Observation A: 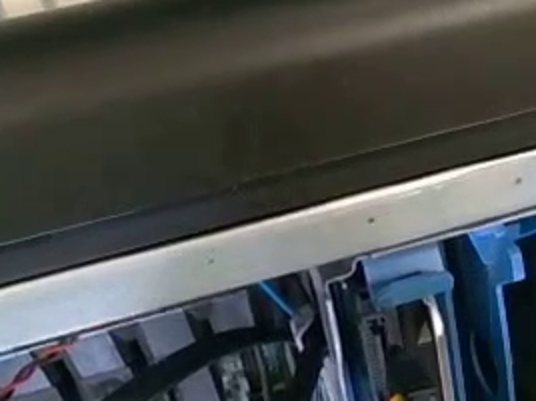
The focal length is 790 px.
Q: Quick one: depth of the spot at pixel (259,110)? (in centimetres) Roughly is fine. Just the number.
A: 13
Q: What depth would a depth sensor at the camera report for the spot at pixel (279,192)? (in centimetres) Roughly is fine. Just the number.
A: 13
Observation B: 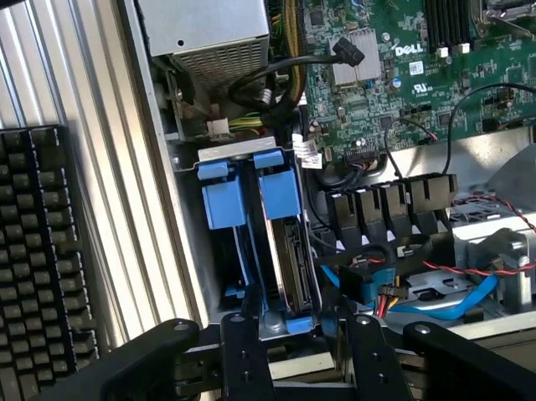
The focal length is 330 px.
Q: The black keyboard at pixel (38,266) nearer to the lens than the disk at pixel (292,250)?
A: no
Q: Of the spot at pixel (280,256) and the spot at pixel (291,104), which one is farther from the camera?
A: spot at pixel (291,104)
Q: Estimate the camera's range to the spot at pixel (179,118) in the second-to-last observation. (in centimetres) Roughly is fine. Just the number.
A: 13
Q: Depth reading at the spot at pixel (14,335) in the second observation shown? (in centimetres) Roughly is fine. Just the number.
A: 33
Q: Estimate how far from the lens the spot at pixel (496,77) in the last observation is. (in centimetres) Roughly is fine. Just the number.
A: 32
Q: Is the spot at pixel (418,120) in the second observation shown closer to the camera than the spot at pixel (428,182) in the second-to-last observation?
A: no
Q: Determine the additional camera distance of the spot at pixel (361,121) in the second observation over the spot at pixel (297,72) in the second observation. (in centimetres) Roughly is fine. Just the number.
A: 8
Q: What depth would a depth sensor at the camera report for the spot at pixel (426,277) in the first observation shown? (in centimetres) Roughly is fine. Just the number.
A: 15
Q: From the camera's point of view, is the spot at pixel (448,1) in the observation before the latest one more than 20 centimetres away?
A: no
